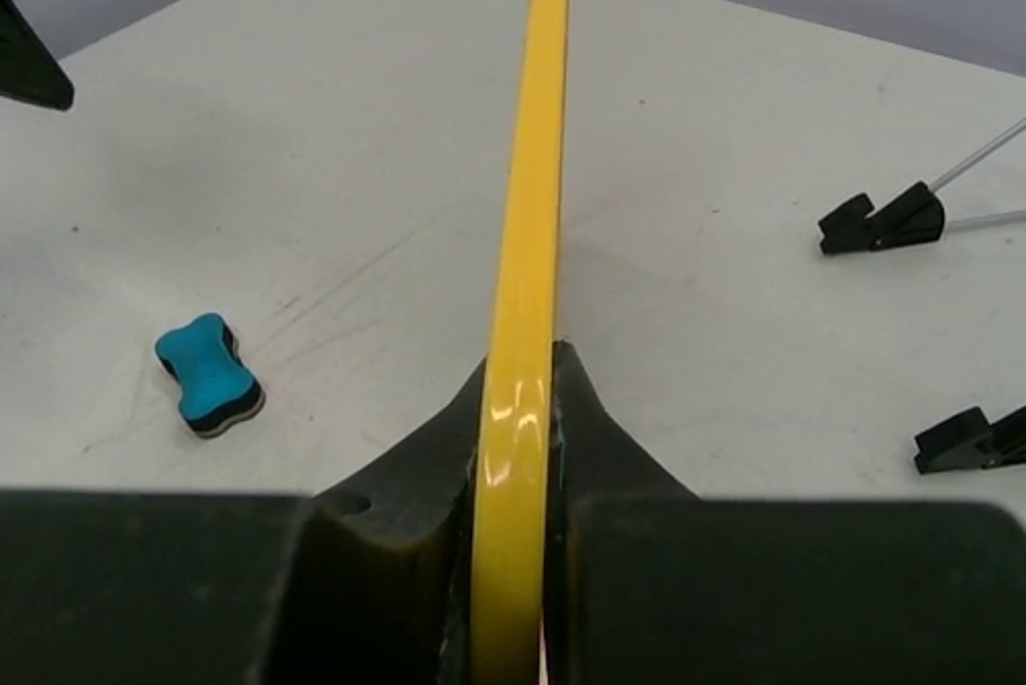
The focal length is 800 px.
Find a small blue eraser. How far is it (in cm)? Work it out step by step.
Position in the image: (197, 352)
Edges: (182, 389), (240, 360)
Span in pixels = sqrt((240 - 182)^2 + (389 - 360)^2) = 65 px
Actual span: about 3.2 cm
Depth = focal length * actual span / span in pixels = 800 * 3.2 / 65 = 39.4 cm
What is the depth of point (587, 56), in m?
0.653
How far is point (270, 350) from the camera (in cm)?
45.4
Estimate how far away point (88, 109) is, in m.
0.668
